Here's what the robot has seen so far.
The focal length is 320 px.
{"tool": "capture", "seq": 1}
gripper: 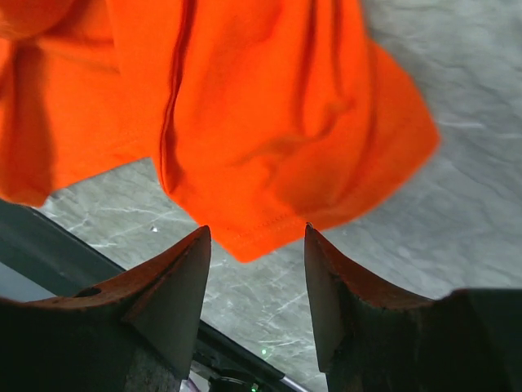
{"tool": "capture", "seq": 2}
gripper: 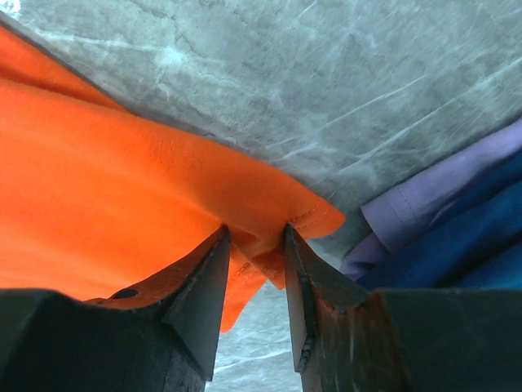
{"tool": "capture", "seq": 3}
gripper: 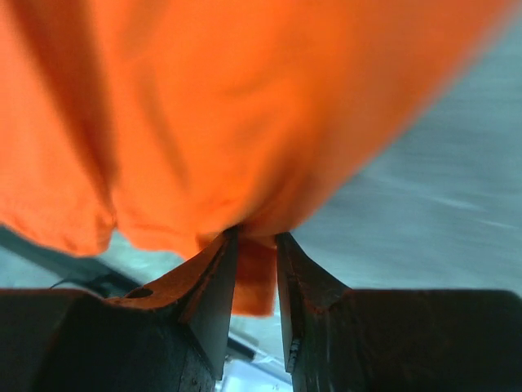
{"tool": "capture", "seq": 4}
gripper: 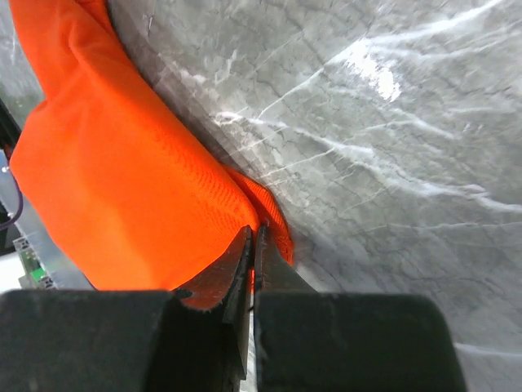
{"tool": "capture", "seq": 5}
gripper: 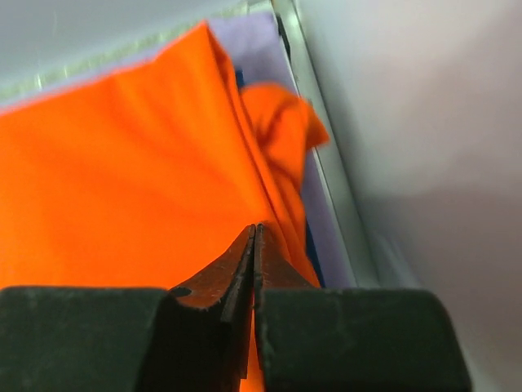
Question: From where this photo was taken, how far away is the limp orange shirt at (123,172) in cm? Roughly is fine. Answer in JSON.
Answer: {"value_cm": 16}

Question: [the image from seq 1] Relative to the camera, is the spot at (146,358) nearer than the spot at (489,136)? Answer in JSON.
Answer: {"value": true}

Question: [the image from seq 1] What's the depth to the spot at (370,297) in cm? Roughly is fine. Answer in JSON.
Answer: {"value_cm": 7}

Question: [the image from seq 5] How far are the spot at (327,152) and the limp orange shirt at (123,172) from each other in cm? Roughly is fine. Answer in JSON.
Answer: {"value_cm": 12}

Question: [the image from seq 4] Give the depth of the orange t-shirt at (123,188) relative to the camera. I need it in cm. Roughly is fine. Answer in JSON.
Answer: {"value_cm": 20}

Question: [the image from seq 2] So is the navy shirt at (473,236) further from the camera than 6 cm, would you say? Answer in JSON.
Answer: {"value": true}

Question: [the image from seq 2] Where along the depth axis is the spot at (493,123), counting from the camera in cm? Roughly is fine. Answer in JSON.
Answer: {"value_cm": 14}

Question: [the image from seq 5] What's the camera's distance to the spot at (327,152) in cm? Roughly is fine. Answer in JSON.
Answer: {"value_cm": 20}

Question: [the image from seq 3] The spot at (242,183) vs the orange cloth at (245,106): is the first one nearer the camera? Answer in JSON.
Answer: {"value": false}

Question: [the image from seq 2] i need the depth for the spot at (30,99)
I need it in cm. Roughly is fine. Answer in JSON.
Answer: {"value_cm": 10}

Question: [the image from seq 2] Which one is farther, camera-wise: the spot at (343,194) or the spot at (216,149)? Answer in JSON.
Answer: {"value": "spot at (343,194)"}

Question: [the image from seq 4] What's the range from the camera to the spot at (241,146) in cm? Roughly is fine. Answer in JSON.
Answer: {"value_cm": 15}

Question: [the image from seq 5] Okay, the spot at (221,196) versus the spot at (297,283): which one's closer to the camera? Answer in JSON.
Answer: {"value": "spot at (297,283)"}

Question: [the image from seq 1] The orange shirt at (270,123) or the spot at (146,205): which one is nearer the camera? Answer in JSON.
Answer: {"value": "orange shirt at (270,123)"}

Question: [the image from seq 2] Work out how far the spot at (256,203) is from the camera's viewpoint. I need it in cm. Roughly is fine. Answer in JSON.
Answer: {"value_cm": 14}

